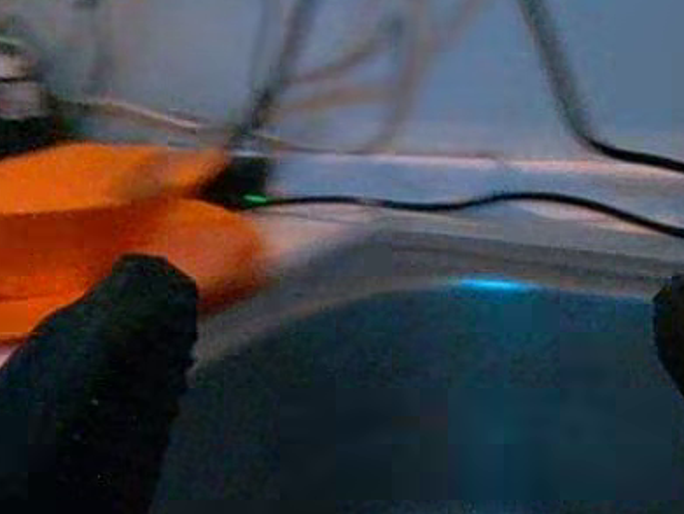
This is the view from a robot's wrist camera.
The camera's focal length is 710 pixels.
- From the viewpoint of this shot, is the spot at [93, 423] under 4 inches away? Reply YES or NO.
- YES
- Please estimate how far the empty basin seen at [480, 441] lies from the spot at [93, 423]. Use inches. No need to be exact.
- Around 13 inches, point to point.
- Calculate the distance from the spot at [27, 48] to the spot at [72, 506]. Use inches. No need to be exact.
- About 30 inches.
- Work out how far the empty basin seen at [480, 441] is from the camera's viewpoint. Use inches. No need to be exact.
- Looks like 15 inches.
